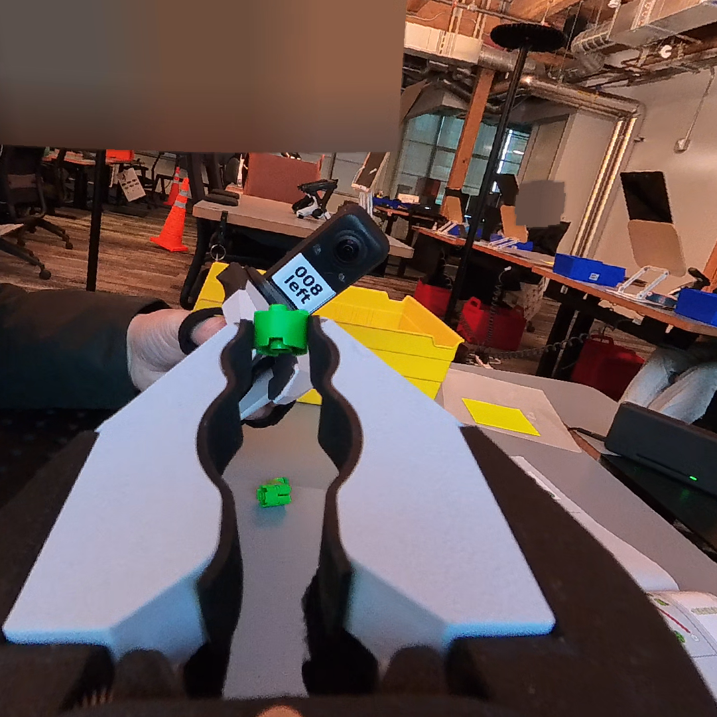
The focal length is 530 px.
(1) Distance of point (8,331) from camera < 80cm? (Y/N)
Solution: Y
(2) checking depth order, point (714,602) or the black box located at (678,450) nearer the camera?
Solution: point (714,602)
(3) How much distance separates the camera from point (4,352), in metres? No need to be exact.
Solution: 0.36m
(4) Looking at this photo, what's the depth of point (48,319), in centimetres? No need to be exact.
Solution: 38cm
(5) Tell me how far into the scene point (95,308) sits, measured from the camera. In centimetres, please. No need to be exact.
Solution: 39cm
